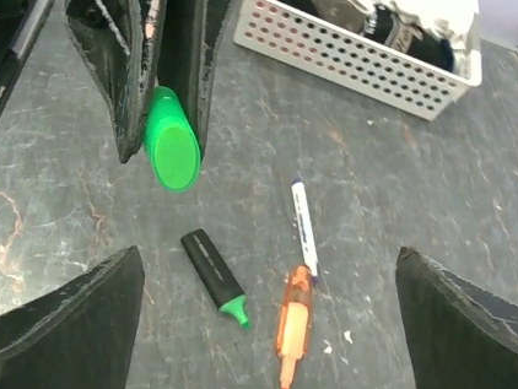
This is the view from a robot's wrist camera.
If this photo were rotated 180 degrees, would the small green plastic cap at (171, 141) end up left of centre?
no
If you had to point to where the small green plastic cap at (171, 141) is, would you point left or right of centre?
left
